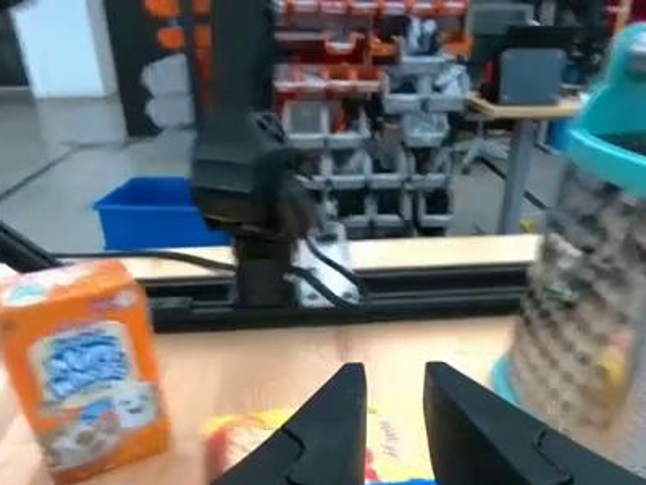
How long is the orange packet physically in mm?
127

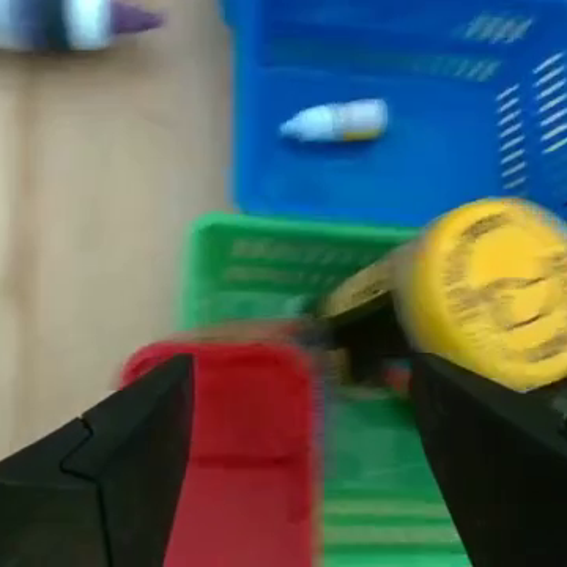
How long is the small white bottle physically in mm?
52

